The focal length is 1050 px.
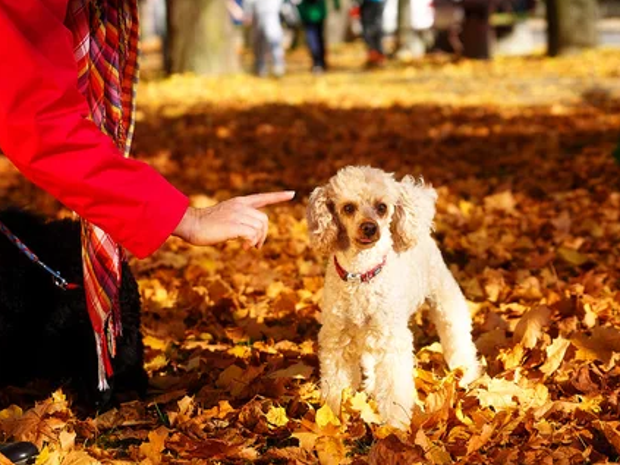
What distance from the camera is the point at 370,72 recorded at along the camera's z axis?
64.1ft

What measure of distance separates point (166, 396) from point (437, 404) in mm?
1131

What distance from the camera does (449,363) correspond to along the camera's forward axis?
431cm

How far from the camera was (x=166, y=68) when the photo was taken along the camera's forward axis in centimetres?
1933

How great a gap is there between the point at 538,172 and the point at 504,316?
3.66 m

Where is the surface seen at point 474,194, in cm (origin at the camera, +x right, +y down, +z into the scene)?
(124, -29, 791)

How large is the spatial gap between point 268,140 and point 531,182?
3855mm

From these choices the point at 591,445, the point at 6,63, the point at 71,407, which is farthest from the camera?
the point at 71,407

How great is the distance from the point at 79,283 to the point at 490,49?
17548 millimetres

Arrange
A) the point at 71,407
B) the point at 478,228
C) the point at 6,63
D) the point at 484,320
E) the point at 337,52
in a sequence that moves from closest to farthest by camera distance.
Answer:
the point at 6,63 → the point at 71,407 → the point at 484,320 → the point at 478,228 → the point at 337,52

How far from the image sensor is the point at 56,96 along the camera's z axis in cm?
258

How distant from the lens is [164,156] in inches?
414

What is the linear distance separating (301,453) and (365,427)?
370mm

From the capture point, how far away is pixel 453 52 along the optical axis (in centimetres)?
2252

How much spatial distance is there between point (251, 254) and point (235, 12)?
3689 cm

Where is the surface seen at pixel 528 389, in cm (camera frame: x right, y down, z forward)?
(82, 59, 392)

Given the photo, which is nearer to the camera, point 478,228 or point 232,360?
point 232,360

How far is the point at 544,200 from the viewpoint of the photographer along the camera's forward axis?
7.58 m

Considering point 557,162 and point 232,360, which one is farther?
point 557,162

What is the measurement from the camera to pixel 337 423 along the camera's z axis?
11.9ft

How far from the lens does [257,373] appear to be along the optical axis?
13.9 feet

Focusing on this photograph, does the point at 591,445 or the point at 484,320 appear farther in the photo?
the point at 484,320

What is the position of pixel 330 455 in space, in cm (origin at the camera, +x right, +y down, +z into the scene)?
(6, 69, 327)
